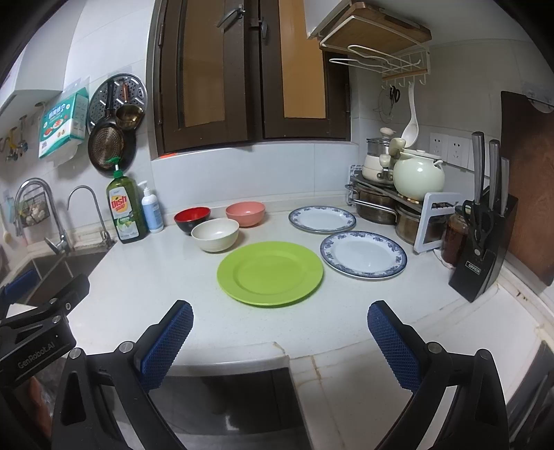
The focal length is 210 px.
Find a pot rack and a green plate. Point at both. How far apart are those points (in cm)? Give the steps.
Pot rack: pixel (434, 224), depth ≈ 45.1 cm
Green plate: pixel (270, 273), depth ≈ 43.0 cm
Offset in the image plane ≈ 43.5 cm
Depth offset = 45.1 - 43.0 = 2.1 cm
Straight-line distance = sqrt(offset in the image plane^2 + depth offset^2) = sqrt(43.5^2 + 2.1^2) = 43.6 cm
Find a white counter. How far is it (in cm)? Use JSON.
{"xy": [145, 277], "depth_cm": 42.7}
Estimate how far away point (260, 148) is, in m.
0.655
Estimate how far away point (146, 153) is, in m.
0.574
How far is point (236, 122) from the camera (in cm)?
57.3
